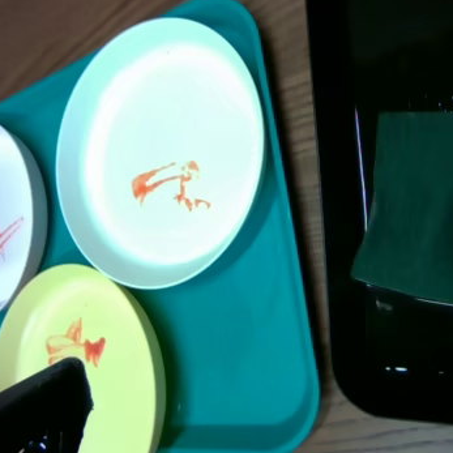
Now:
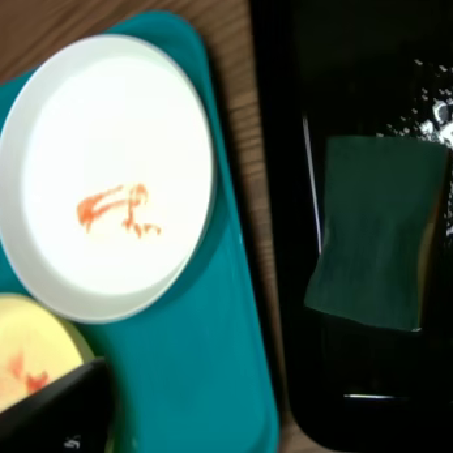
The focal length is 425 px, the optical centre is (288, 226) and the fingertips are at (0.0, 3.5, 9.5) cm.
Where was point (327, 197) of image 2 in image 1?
[375, 171]
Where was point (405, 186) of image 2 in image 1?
out of view
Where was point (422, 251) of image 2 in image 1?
out of view
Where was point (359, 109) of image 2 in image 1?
[410, 86]
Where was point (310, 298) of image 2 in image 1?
[356, 269]
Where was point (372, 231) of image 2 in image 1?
[420, 205]
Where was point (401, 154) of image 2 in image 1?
[452, 129]
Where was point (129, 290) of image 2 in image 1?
[180, 260]
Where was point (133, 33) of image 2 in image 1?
[190, 16]
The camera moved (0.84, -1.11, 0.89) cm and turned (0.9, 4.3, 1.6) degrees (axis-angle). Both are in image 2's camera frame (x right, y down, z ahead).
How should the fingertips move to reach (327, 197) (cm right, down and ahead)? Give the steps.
Same point in image 1: (375, 171)
Lens distortion: small
Corrected for the turn = (375, 171) rotated by (-0.9, -4.3, -1.6) degrees = (341, 176)
Shift in y = 176 − 197 = -21 px
Pixels from centre = 176 − 226 = -50 px
Depth = (focal length × move down − pixels from centre × move ahead) ÷ shift = (425 × (-1.11) − (-50) × 0.89) ÷ (-21) = (-471.75 − (-44.5)) ÷ (-21) = -427.25 ÷ (-21) = 20.3 cm
Right of the camera = (x − centre x) × depth ÷ focal length = (327 − 288) × 20.3 ÷ 425 = 1.9 cm
Down from the camera = (y − centre y) × depth ÷ focal length = (197 − 226) × 20.3 ÷ 425 = -1.4 cm
From the fingertips = (right, down, depth) − fingertips = (1.9, -1.4, 20.3) − (0.0, 3.5, 9.5) = (1.9, -4.9, 10.8) cm
Between the fingers? no
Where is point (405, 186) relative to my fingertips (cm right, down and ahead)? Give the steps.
Same point in image 1: out of view, so can't triangulate
Depth ≈ 19.7 cm
Right of the camera = (x − centre x) × depth ÷ focal length = (405 − 288) × 19.7 ÷ 425 = 5.4 cm
Down from the camera = (y − centre y) × depth ÷ focal length = (186 − 226) × 19.7 ÷ 425 = -1.9 cm
From the fingertips = (right, down, depth) − fingertips = (5.4, -1.9, 19.7) − (0.0, 3.5, 9.5) = (5.4, -5.4, 10.2) cm
Between the fingers? no
